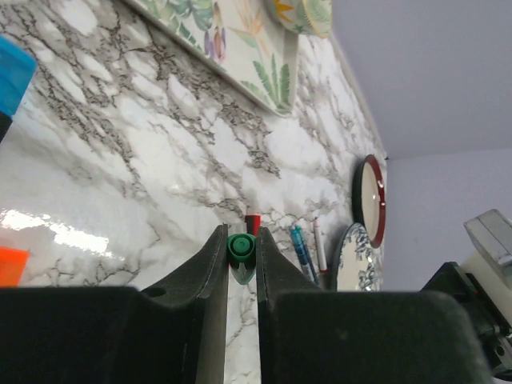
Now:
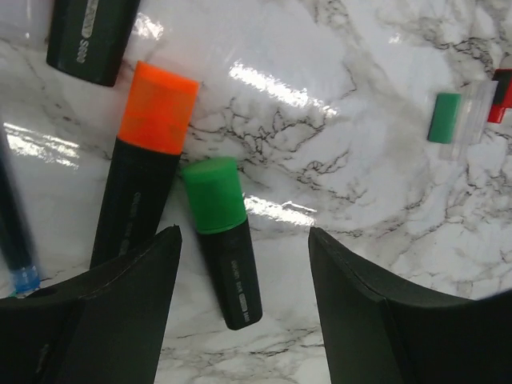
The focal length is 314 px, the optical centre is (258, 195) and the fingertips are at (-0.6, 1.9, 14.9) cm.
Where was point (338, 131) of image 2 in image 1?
[151, 271]
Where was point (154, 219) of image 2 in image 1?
out of view
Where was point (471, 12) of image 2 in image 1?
[222, 185]
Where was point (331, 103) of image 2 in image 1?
[143, 251]
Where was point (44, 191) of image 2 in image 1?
out of view
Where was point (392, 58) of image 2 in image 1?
[180, 215]
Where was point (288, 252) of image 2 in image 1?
out of view
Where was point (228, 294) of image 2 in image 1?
out of view
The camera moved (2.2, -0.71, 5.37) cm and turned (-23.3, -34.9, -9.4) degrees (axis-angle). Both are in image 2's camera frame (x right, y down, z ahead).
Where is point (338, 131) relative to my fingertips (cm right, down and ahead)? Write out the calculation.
Match in image 1: (151, 271)
Lens distortion: small, but the point shifts too little to triangulate reliably
Depth ≈ 17.7 cm
Right of the camera = (x - centre x) × depth / focal length = (338 - 258) × 17.7 / 314 = 4.5 cm
Down from the camera = (y - centre y) × depth / focal length = (131 - 195) × 17.7 / 314 = -3.6 cm
From the fingertips = (right, down, depth) - fingertips = (4.5, -3.6, 17.7) - (-0.6, 1.9, 14.9) = (5.1, -5.5, 2.8) cm
Is that point where the fingertips would close? no
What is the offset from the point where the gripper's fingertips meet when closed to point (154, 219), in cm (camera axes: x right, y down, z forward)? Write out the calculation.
Match in image 1: out of view, so can't triangulate
Depth ≈ 14.7 cm
Right of the camera = (x - centre x) × depth / focal length = (154 - 258) × 14.7 / 314 = -4.9 cm
Down from the camera = (y - centre y) × depth / focal length = (219 - 195) × 14.7 / 314 = 1.1 cm
From the fingertips = (right, down, depth) - fingertips = (-4.9, 1.1, 14.7) - (-0.6, 1.9, 14.9) = (-4.3, -0.8, -0.2) cm
Is that point where the fingertips would close? maybe
